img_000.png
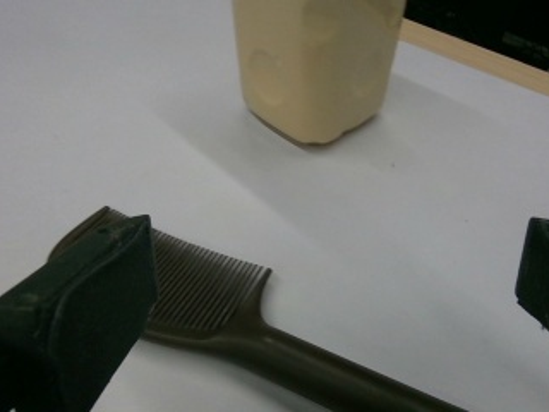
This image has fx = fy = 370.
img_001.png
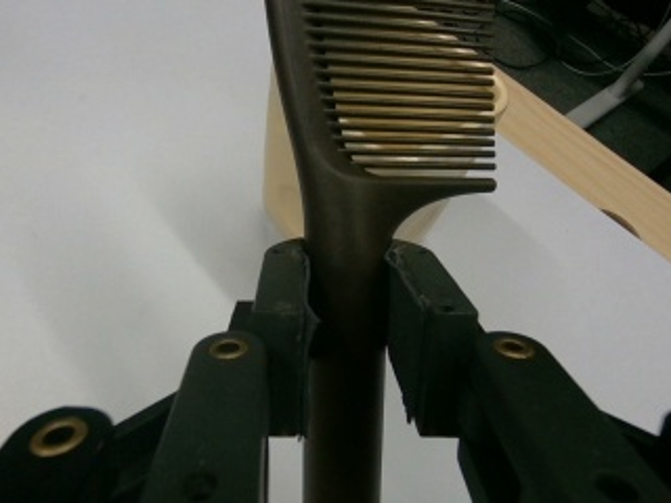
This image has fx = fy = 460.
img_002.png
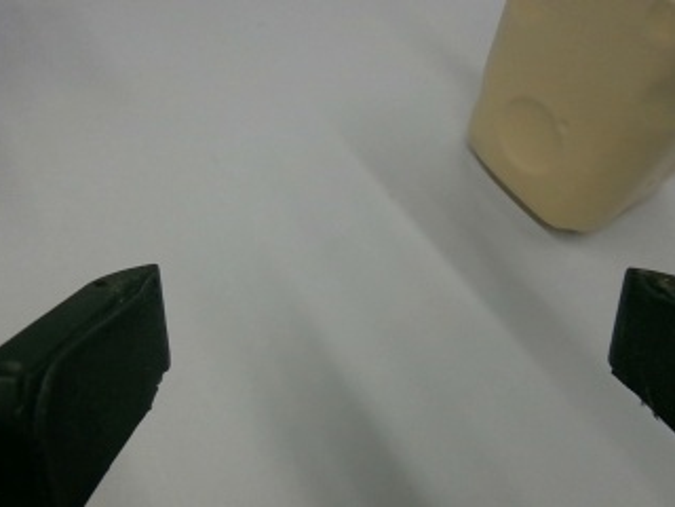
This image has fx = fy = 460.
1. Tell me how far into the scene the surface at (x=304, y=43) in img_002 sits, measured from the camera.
Approximately 27.9 centimetres
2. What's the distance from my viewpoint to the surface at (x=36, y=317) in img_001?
Approximately 21.7 centimetres
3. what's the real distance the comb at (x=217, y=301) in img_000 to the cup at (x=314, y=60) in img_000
Approximately 12.9 centimetres
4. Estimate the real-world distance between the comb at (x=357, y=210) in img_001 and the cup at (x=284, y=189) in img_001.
Approximately 14.8 centimetres
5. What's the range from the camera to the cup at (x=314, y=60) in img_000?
Approximately 19.3 centimetres
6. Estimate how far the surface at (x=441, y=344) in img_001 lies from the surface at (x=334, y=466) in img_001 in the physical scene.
Approximately 3.7 centimetres
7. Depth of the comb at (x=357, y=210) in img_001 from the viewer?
Approximately 8.6 centimetres
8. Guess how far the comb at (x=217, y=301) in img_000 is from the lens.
Approximately 16.3 centimetres
